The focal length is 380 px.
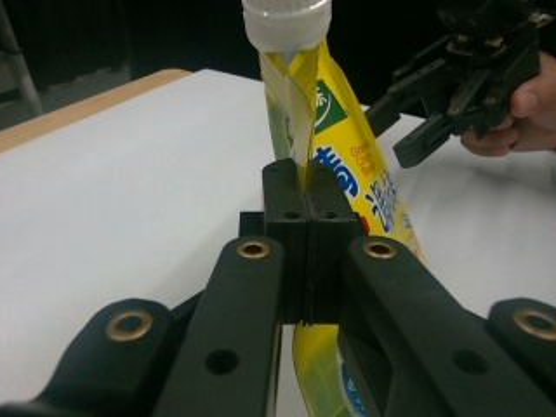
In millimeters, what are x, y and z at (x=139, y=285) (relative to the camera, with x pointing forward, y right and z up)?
(254, -94, -52)

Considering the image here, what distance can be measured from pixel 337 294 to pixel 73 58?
105.11 inches

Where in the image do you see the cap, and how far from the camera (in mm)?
(285, 23), 90 mm

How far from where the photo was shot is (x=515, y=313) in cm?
6.1

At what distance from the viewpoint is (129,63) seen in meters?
1.472

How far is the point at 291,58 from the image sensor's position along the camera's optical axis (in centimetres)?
9.6

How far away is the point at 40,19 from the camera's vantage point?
2.020 m

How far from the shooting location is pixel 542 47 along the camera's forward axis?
0.293 metres

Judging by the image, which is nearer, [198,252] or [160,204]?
[198,252]

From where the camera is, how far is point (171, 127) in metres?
0.445

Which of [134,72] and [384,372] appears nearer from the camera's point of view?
[384,372]

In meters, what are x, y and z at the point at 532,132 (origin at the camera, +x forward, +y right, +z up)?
(0.322, 0.216, 0.064)

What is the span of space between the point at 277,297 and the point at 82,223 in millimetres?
286

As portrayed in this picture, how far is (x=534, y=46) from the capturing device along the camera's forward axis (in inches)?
10.28

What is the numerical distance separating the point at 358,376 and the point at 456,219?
11.38 inches

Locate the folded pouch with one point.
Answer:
(355, 165)

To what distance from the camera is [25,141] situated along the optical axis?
434 mm

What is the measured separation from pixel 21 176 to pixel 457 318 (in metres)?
0.402

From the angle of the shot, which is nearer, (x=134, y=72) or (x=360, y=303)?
(x=360, y=303)
